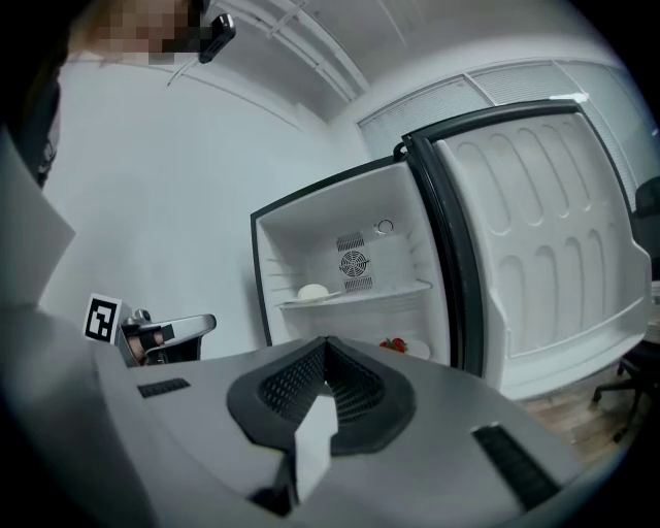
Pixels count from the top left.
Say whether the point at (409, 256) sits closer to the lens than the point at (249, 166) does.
Yes.
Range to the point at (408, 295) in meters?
0.428 m.
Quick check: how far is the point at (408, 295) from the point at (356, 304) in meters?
0.165 m.
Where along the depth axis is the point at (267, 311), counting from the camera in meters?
0.357 m.
